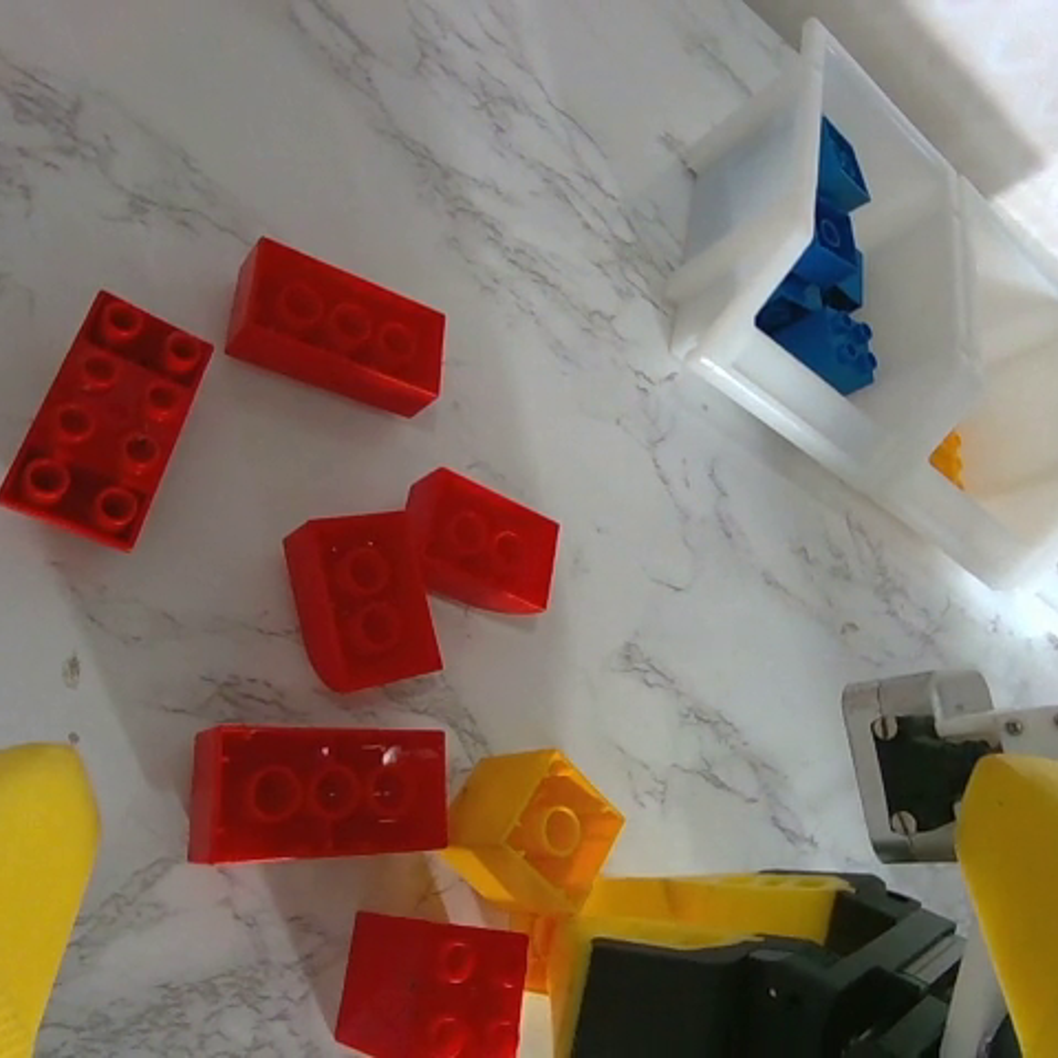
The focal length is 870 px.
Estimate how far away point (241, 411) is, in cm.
25.7
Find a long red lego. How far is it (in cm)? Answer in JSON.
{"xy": [102, 439], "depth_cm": 21.1}
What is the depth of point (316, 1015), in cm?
22.1
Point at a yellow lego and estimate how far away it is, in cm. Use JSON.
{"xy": [532, 827], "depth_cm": 23.1}
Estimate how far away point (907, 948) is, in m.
0.20
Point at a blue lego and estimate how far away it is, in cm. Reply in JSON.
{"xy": [825, 340], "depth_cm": 39.9}
